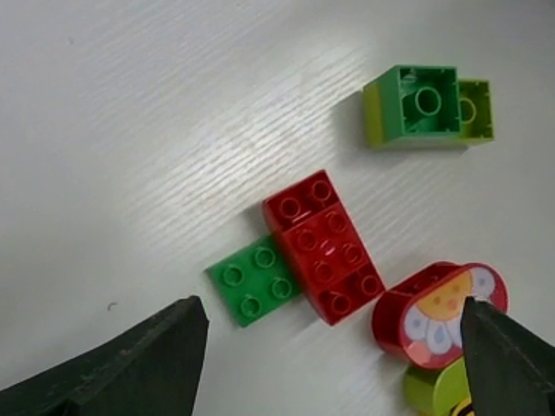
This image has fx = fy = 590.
Looking at the image, are the gripper's fingertips to the left or to the right of the solid green plastic brick located at (253, 280)?
1: right 2: left
1
In image coordinates, is the end effector's position left of the red block located at (313, 230)?
1: No 2: Yes
1
Would a 18 cm advance of the gripper leave its fingertips short of the spot where they're even with the red block located at (313, 230)?
1: Yes 2: No
2
